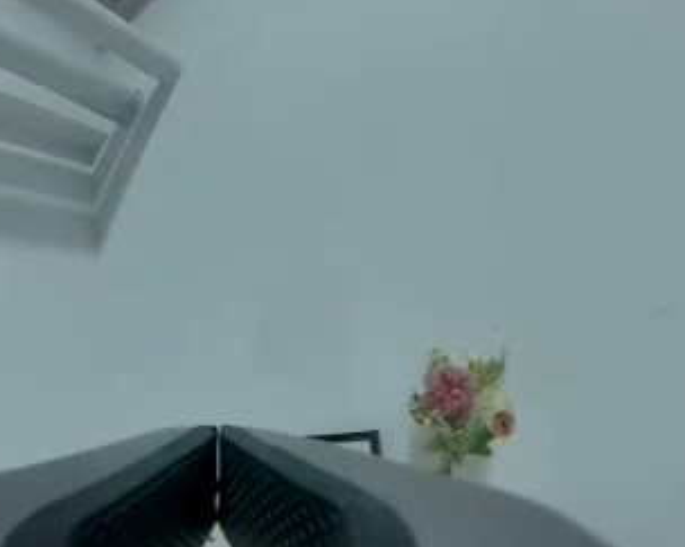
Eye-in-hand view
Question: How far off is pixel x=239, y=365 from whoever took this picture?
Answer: Depth: 701 mm.

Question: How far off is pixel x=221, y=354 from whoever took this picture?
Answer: Depth: 716 mm.

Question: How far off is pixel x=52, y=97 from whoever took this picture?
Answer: Depth: 731 mm.

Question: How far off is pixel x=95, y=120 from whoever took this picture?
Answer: Depth: 898 mm.

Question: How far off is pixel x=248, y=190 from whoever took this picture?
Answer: Depth: 733 mm.

